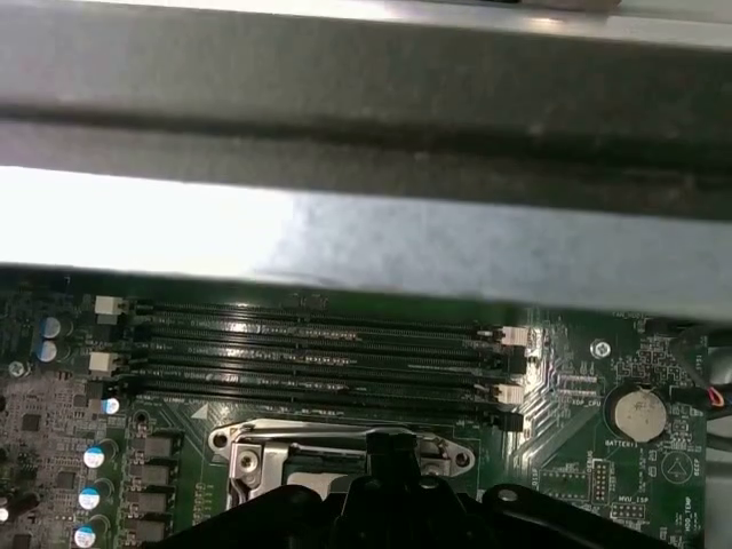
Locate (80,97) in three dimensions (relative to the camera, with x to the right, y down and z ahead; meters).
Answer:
(-0.019, -0.012, 0.031)

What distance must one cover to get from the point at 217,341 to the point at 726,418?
0.215 meters

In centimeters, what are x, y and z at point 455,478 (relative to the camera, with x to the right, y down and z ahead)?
(3.6, 7.7, 17.5)

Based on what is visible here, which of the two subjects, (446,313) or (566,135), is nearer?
(566,135)

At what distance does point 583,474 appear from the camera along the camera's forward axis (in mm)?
175

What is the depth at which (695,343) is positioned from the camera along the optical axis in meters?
0.179

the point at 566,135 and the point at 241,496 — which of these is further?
the point at 241,496

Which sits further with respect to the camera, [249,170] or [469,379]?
[469,379]

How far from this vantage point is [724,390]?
0.616 ft

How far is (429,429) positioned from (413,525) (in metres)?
0.080

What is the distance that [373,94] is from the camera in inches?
1.20

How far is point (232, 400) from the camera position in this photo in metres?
0.176

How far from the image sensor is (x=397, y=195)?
31 mm

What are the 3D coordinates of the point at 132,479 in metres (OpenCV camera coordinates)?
(-0.089, 0.077, 0.174)

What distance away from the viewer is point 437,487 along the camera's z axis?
11.2 cm

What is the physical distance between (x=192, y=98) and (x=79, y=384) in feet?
0.605

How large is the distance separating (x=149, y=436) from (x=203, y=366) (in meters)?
0.032

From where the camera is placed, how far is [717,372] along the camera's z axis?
19.3 cm

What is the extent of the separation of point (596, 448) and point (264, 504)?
136 millimetres

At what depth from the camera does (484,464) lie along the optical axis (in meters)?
0.175
